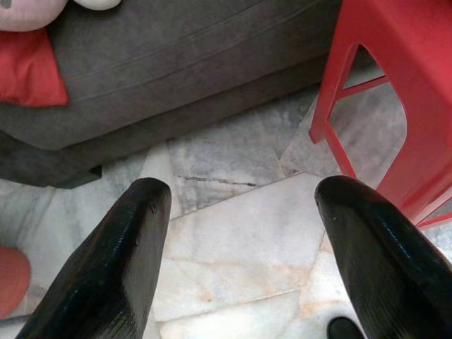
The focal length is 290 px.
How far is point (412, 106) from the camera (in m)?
0.301
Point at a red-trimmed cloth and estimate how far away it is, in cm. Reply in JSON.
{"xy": [32, 82], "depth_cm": 45.9}
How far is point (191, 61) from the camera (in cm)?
47.8
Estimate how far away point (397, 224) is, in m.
0.067
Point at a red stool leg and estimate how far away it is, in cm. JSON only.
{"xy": [15, 265], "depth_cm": 82.2}
